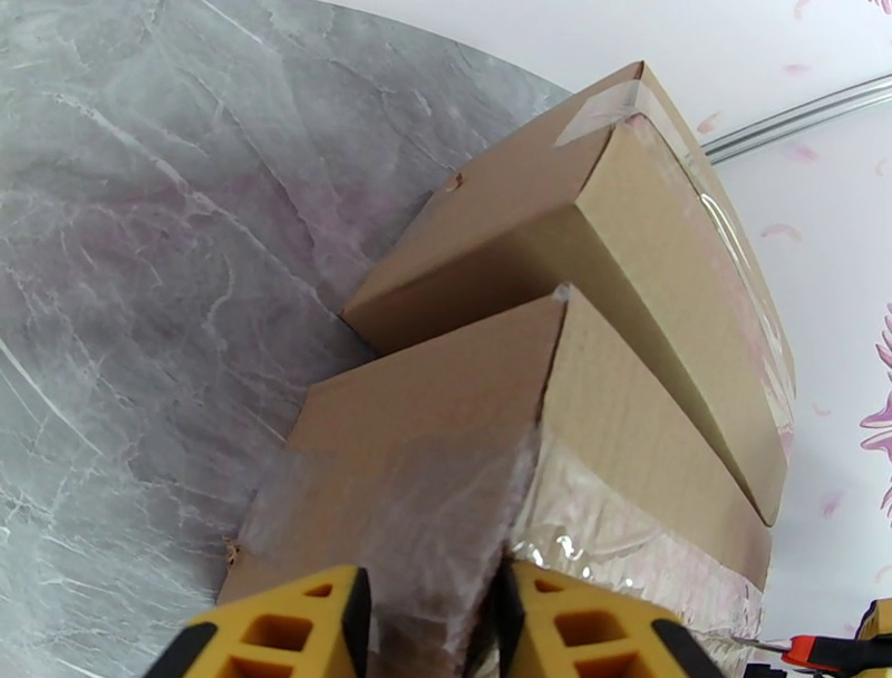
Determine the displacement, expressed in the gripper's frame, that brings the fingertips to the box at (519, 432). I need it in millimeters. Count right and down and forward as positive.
(15, -24, 20)
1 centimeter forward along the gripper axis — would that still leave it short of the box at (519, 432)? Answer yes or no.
yes
